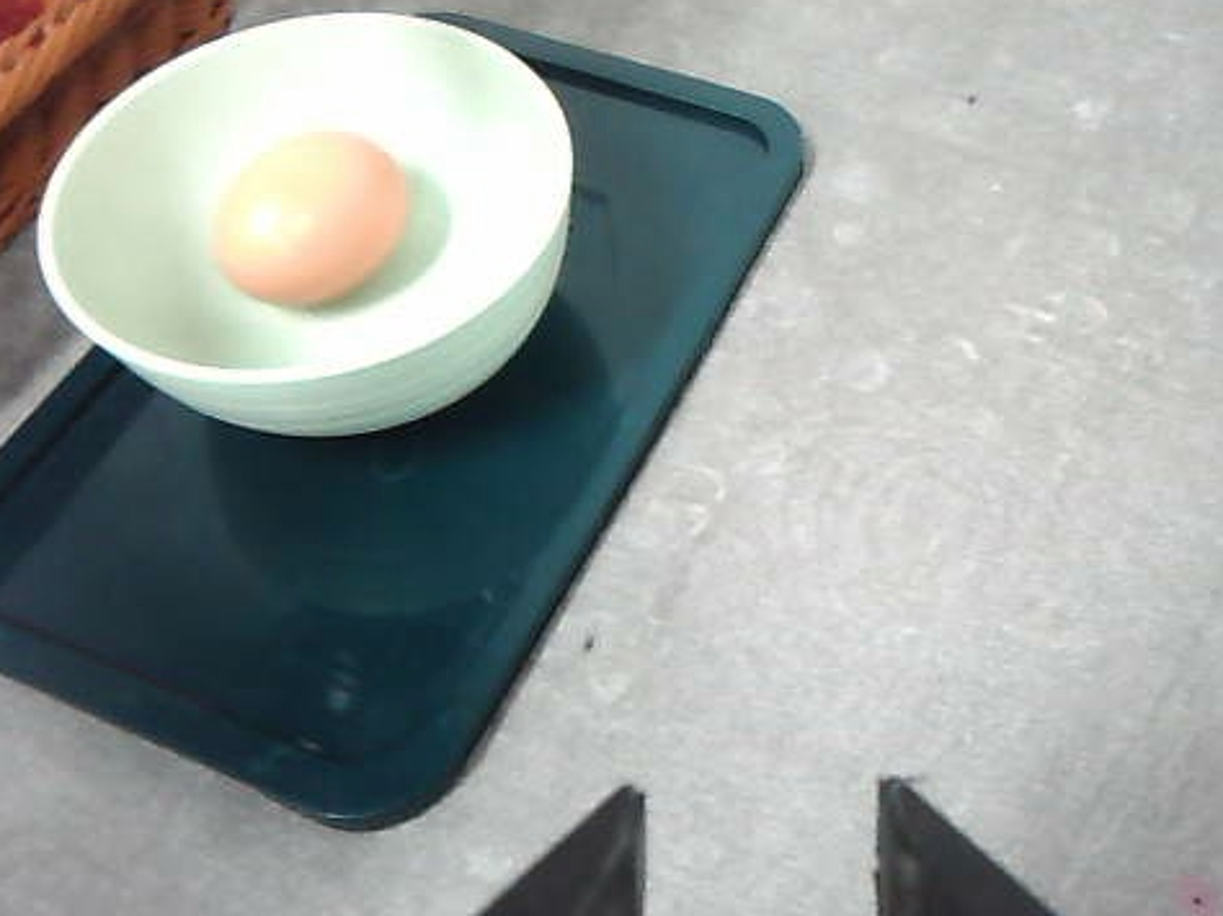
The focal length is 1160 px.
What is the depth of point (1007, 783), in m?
0.282
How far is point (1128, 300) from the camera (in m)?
0.360
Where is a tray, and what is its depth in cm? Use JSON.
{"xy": [308, 615], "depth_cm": 30.0}
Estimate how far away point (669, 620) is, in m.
0.304
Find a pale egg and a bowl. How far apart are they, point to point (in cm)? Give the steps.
Pale egg: pixel (313, 215), depth ~ 31.9 cm
Bowl: pixel (457, 107), depth ~ 33.5 cm
Offset in the image plane ~ 5.0 cm
Depth offset = 33.5 - 31.9 = 1.6 cm
Distance = sqrt(offset in the image plane**2 + depth offset**2) = sqrt(5.0**2 + 1.6**2) = 5.2 cm
